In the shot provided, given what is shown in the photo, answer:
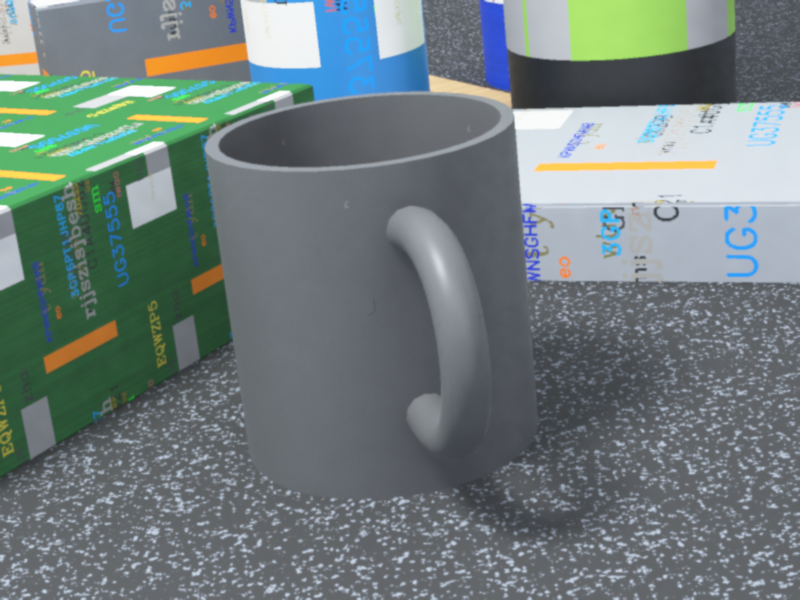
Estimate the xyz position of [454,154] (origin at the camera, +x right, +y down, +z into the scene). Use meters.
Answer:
(0.011, -0.030, 0.328)

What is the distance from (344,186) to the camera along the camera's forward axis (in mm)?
324

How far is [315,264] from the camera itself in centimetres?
33.1

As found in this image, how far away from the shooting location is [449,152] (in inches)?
12.89

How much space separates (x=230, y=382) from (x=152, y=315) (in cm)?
2.7

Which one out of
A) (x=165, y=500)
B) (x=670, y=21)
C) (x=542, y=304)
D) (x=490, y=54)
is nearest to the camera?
(x=165, y=500)

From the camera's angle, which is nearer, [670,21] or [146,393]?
[146,393]

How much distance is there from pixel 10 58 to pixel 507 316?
0.41m

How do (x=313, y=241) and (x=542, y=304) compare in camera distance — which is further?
(x=542, y=304)

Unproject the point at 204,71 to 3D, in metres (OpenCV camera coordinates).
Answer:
(-0.079, -0.092, 0.631)

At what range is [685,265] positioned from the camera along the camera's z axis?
0.46 meters

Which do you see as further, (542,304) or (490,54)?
(490,54)

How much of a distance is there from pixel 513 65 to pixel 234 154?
0.26 m

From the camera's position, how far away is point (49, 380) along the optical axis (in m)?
0.39

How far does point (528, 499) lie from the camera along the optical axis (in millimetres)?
341

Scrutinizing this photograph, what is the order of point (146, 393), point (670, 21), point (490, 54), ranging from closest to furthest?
point (146, 393) → point (670, 21) → point (490, 54)

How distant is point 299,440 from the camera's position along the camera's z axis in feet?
1.15

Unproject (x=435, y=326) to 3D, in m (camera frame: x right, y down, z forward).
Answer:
(0.007, 0.005, 0.303)

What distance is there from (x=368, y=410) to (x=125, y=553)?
60 mm

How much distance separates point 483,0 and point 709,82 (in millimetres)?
170

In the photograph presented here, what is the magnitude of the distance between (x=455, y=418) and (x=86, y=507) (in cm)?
10.1

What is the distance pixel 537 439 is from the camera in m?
0.37

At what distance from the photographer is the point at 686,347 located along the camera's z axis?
413 millimetres
